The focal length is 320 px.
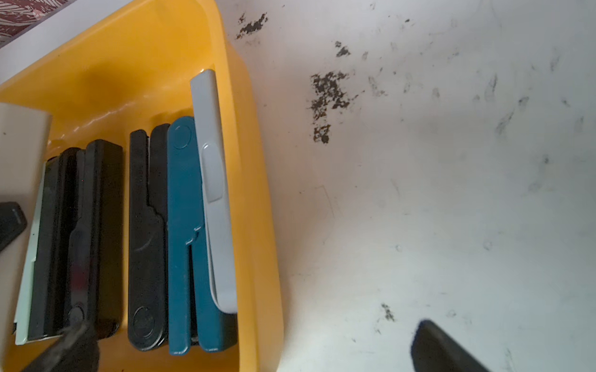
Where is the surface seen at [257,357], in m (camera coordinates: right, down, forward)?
(-0.017, 0.061, 0.128)

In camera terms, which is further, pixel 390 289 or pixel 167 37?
pixel 167 37

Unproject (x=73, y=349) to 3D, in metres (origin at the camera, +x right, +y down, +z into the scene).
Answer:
(-0.060, 0.040, 0.081)

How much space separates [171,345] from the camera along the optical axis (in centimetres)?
18.8

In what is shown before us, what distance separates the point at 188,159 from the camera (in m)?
0.207

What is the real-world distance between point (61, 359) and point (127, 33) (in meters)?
0.203

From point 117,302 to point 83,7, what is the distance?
325 mm

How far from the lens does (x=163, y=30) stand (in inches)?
8.15

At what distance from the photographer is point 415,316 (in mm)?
179

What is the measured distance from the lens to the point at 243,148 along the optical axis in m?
0.154

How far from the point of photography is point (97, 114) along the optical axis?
10.76 inches

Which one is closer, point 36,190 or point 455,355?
point 455,355

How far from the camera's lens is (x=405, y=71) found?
0.655 feet

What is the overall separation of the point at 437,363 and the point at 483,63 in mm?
157

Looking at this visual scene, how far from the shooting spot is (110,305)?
22.2 cm

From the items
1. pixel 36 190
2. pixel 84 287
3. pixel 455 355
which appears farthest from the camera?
pixel 84 287

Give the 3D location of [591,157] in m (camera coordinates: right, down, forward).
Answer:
(0.133, -0.013, 0.167)

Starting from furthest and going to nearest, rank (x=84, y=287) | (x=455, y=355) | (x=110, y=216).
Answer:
(x=110, y=216)
(x=84, y=287)
(x=455, y=355)

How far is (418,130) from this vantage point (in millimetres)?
192

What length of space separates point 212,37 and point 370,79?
0.334ft

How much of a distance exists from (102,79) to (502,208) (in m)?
0.285

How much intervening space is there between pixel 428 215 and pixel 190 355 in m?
0.168

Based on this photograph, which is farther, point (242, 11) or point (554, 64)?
point (242, 11)
